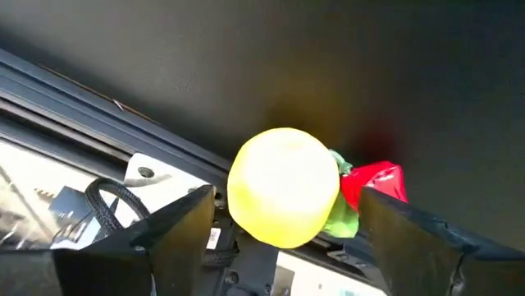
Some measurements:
Give the position of the yellow lemon in the camera frame (x forward, y right, z up), in mm.
(110, 8, -11)

What is the position of the red pepper in mm, measured from the camera along the axes x forward, y right, z up?
(126, 55, -12)

